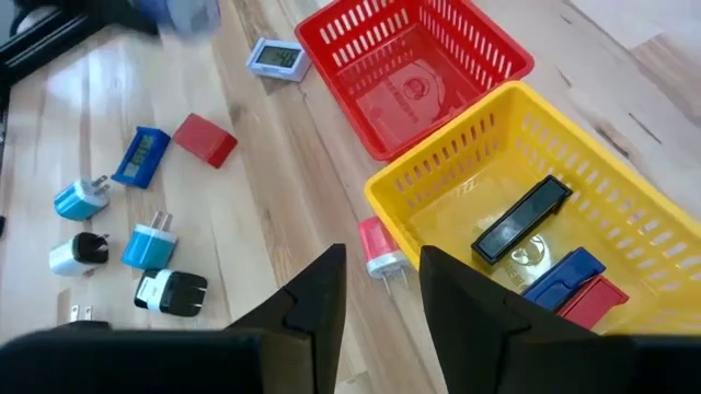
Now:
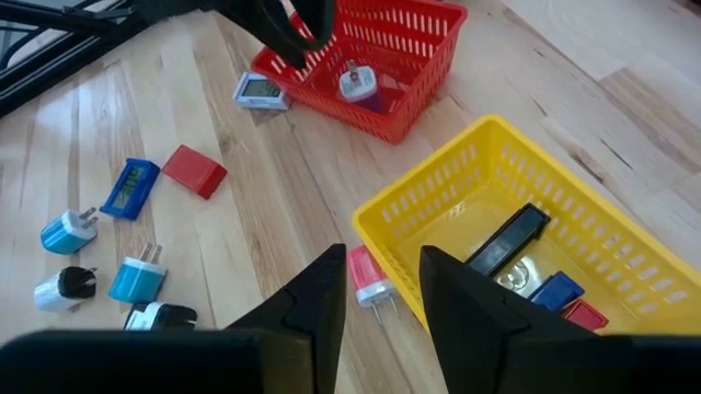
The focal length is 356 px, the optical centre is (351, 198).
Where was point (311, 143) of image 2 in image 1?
[323, 113]
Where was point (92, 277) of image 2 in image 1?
[104, 243]
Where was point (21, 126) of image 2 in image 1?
[32, 94]
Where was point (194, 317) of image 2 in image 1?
[204, 285]
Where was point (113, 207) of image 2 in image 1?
[124, 175]
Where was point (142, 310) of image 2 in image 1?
[153, 276]
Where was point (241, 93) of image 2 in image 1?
[255, 59]
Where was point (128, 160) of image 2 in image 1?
[139, 128]
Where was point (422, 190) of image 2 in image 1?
[437, 161]
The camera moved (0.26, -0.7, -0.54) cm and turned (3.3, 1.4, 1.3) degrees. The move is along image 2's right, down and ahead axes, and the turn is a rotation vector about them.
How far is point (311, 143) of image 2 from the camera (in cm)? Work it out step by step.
In image 1: (323, 113)
Lens distortion: small
Without the rotation = (323, 113) rotated by (-3.3, -1.4, -1.3) degrees = (313, 135)
Shift in y = 135 - 143 = -8 px, too small to triangulate
Depth ≈ 33.1 cm
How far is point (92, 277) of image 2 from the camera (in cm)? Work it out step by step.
In image 1: (104, 243)
Lens distortion: small
Without the rotation = (104, 243) rotated by (-3.3, -1.4, -1.3) degrees = (90, 271)
Shift in y = 271 - 277 = -6 px, too small to triangulate
Depth ≈ 33.7 cm
